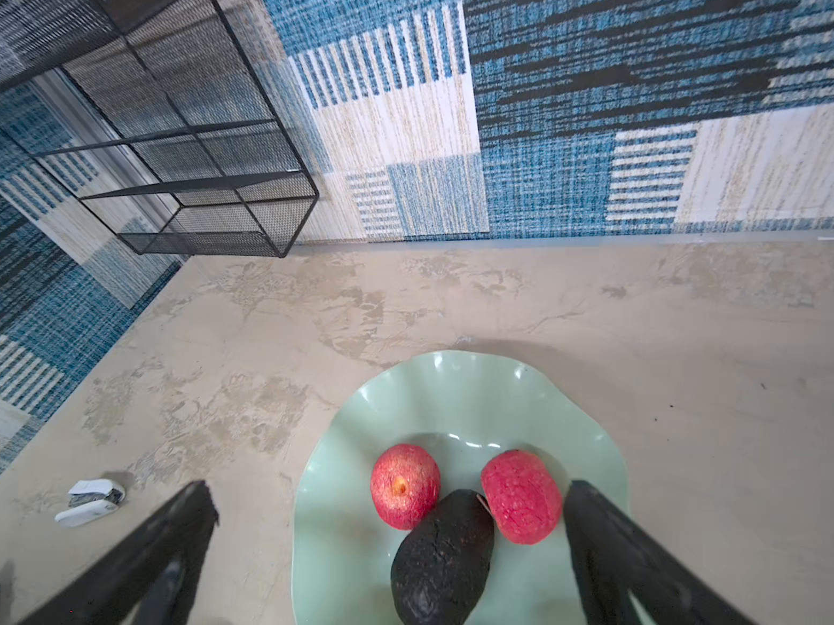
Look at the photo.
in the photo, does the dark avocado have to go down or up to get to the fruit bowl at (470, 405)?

up

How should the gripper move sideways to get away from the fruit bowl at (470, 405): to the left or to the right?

left

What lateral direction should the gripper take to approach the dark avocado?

right

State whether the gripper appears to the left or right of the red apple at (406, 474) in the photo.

left

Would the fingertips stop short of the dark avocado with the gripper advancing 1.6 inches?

Yes

